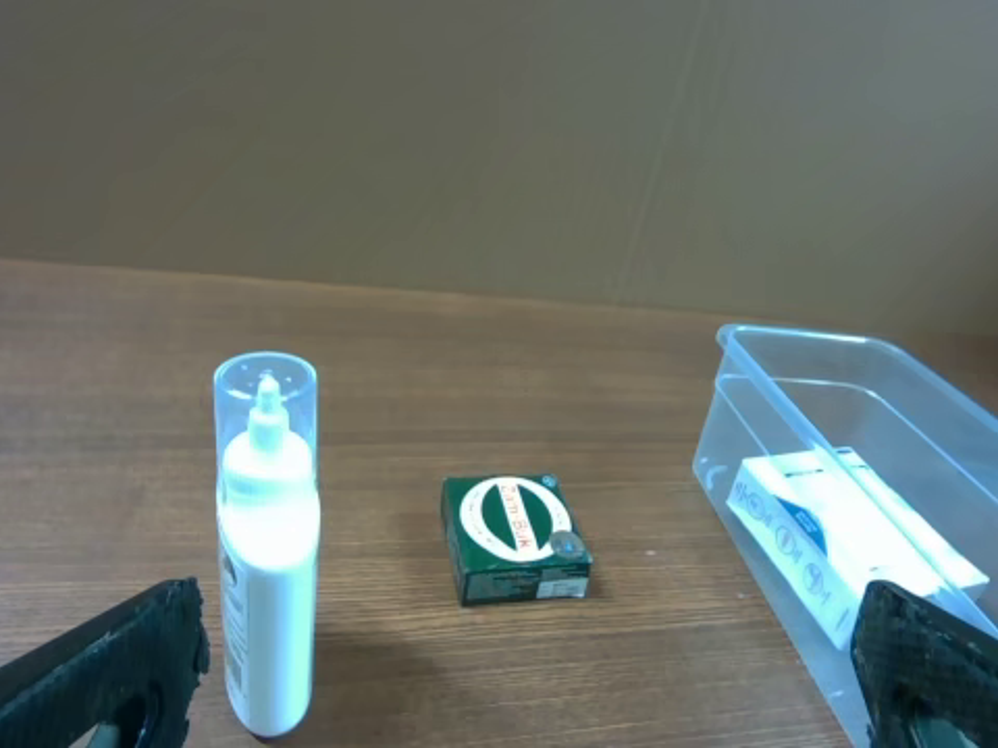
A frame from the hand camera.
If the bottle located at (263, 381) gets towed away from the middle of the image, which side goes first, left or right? Left
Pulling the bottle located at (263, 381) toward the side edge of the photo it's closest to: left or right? Left
